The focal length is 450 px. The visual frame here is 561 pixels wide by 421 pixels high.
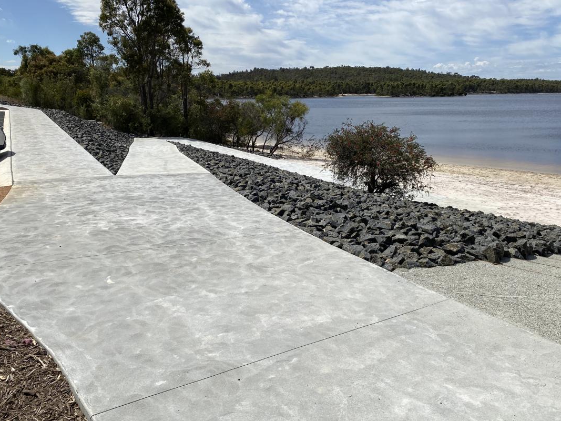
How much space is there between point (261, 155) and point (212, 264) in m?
18.9

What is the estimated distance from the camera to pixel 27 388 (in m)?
2.93

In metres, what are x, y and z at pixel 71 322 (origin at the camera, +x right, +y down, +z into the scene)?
(-1.69, 0.90, 3.68)

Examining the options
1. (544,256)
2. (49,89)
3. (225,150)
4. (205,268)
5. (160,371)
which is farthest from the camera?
(49,89)

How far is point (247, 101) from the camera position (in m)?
29.6

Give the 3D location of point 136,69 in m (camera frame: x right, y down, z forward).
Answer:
(-7.63, -7.48, 24.25)

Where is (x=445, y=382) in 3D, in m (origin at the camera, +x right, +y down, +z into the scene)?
(1.08, 1.13, 2.97)

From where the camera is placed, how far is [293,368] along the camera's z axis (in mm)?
3140

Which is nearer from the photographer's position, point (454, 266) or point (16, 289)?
point (16, 289)

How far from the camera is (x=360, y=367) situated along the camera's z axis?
3.15m

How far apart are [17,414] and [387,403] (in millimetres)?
2197

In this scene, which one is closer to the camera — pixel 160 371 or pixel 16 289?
pixel 160 371

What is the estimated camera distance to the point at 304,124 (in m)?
29.7

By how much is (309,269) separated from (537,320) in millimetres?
2199

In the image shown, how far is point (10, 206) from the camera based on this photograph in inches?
287

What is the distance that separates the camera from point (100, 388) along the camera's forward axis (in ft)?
9.46

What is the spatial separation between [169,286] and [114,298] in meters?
0.52

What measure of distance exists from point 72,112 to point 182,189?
25.5m

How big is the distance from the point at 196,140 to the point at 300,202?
16.2 meters

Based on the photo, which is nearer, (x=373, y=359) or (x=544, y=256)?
(x=373, y=359)

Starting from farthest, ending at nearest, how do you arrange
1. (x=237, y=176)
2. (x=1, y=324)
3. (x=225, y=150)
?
(x=225, y=150), (x=237, y=176), (x=1, y=324)

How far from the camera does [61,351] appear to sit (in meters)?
3.28

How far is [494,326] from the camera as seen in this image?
3.77m
